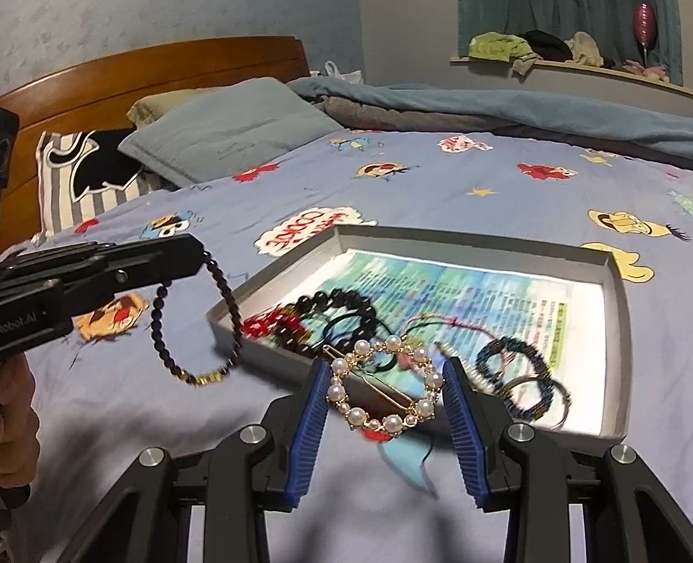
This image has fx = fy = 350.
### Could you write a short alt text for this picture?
Black gripper jaws with blue pads in front of a shallow box of bracelets on a cartoon-print bed.

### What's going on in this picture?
In a bedroom, a gripper is at a pearly beaded ring in front of a grey box of jewellery on a bed, while another gripper on the left holds a dark beaded bracelet.

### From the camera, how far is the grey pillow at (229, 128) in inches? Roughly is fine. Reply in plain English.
37 in from the camera.

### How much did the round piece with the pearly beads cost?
The photo doesn't show a price, so I can't tell how much it cost.

